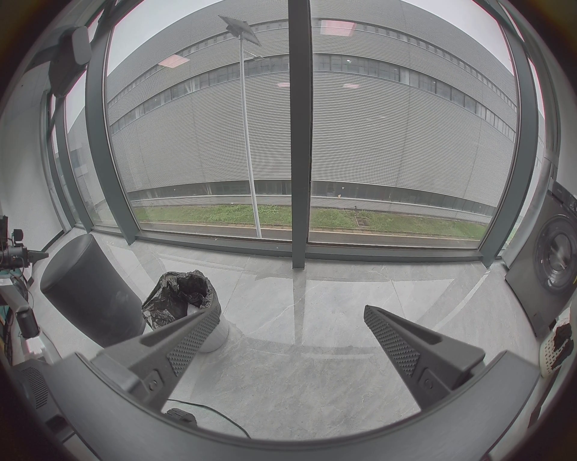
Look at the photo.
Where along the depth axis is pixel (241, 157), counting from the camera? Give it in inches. 26.3
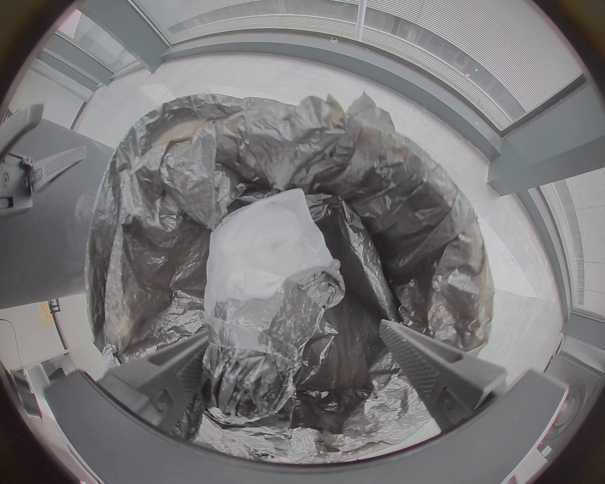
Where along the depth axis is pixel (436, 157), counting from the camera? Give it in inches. 10.6
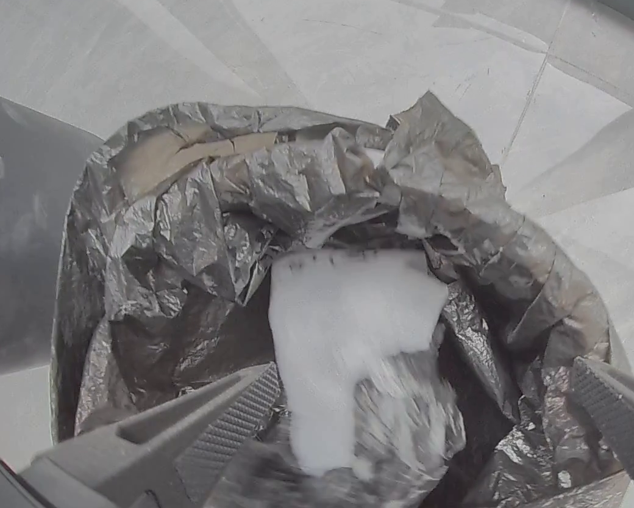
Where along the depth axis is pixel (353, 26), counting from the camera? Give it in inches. 13.2
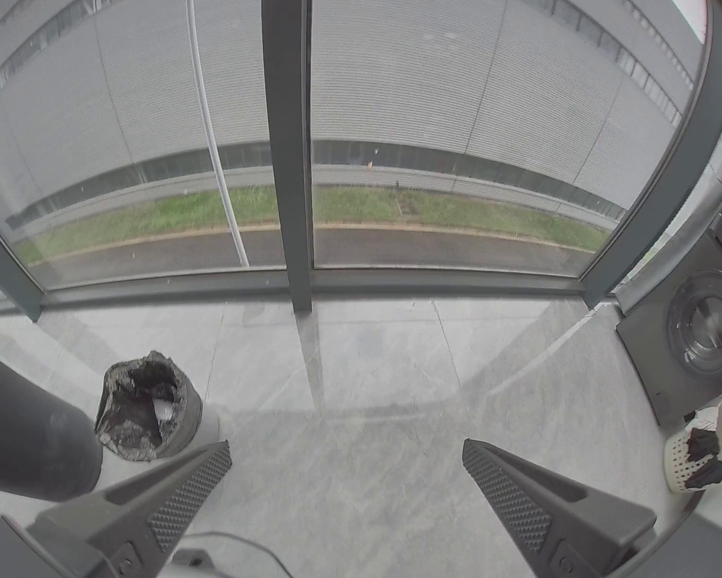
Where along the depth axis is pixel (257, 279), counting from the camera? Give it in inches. 34.2
